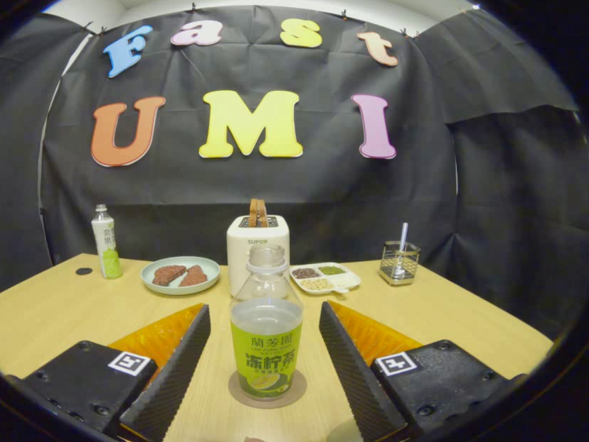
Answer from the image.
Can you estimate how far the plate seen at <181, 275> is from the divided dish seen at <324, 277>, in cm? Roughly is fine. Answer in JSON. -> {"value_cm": 36}
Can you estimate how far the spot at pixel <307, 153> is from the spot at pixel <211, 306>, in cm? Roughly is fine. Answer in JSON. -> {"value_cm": 60}
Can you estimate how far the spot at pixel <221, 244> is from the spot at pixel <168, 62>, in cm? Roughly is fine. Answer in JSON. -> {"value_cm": 87}
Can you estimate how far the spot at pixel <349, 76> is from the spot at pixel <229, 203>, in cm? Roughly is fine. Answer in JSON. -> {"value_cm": 76}
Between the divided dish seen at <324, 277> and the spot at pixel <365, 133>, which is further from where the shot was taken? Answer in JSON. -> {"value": "spot at pixel <365, 133>"}
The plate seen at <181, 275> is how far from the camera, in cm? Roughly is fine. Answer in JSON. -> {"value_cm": 51}
